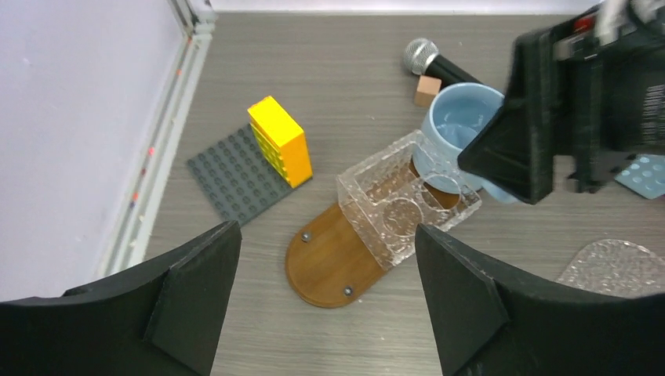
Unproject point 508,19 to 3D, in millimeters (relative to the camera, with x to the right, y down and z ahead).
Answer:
(299, -288, 570)

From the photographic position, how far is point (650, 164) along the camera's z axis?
0.380 m

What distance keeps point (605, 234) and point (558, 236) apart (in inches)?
2.15

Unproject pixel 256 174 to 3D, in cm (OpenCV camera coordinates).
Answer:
(-10.0, -2.0, 45.0)

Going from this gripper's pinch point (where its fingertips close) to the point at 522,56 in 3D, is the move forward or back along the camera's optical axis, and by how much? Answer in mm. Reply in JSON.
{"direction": "forward", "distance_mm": 27}

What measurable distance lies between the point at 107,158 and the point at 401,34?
1.614 ft

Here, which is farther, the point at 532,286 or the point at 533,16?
the point at 533,16

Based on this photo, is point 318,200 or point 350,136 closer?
point 318,200

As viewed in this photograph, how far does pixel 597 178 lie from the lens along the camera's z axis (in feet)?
0.601

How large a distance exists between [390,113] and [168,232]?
0.344m

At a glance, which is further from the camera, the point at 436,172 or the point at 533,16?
the point at 533,16

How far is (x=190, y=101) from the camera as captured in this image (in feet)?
1.724

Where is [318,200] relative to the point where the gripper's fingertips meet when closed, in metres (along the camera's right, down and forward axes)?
(-0.015, -0.003, 0.290)

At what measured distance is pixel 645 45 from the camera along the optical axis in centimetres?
16.3

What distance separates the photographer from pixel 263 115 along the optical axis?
37.1 cm

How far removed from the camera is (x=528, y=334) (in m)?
0.065

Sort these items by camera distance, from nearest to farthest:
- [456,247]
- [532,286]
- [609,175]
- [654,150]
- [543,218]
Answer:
[532,286]
[456,247]
[654,150]
[609,175]
[543,218]

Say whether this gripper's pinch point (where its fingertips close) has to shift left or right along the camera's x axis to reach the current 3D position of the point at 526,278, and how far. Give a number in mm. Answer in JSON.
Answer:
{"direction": "right", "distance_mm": 52}

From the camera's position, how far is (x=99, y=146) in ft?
1.486

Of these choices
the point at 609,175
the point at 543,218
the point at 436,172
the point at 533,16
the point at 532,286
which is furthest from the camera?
the point at 533,16

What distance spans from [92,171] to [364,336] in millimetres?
404

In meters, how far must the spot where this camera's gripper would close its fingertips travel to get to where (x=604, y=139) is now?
0.157

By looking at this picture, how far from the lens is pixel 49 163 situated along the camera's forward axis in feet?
1.246

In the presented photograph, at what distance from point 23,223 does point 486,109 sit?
1.699 ft

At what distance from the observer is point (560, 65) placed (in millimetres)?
174

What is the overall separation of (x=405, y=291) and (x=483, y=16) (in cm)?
49.0

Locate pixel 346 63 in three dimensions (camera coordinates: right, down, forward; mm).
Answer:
(22, -201, 543)
